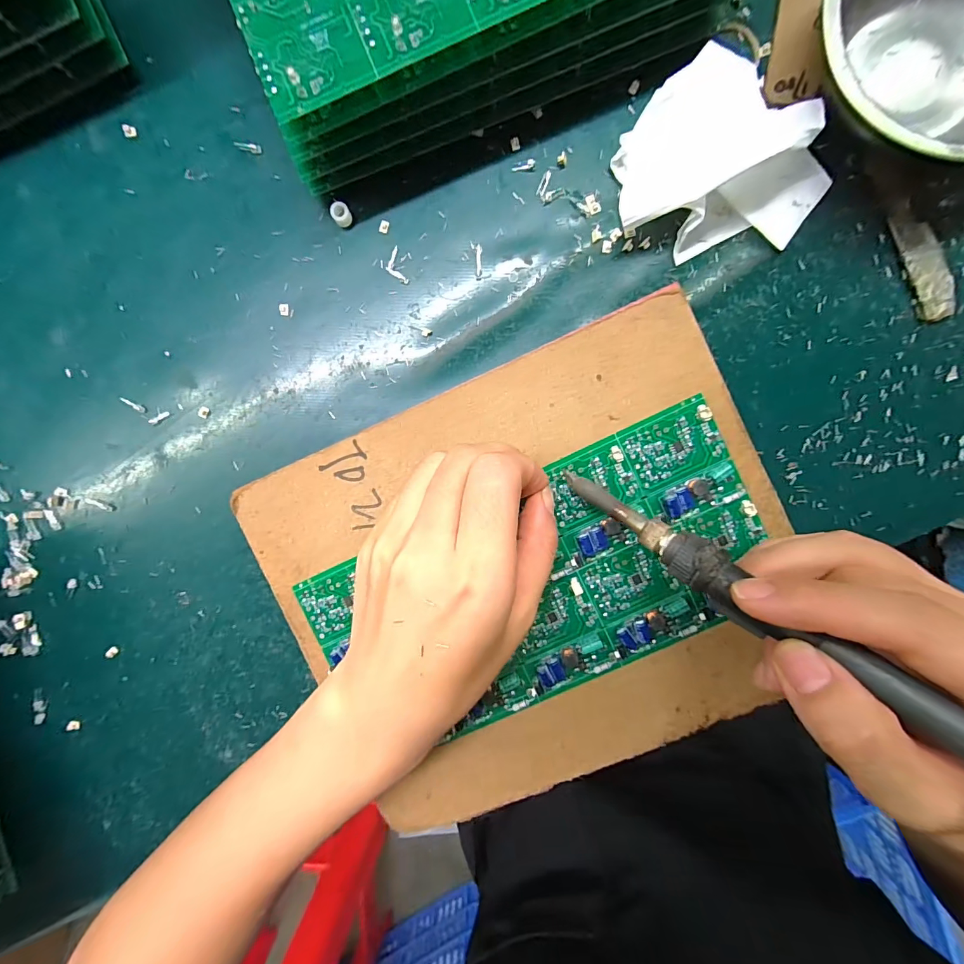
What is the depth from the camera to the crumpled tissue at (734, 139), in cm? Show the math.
Edges: (753, 62), (626, 234)
Real span across the view ≈ 10.4 cm
Span in the image = sqrt((753 - 626)^2 + (234 - 62)^2) = 214 px
Focal length ≈ 410 px
Distance from the camera = focal length * real span / span in the image = 410 * 10.4 / 214 = 19.9 cm
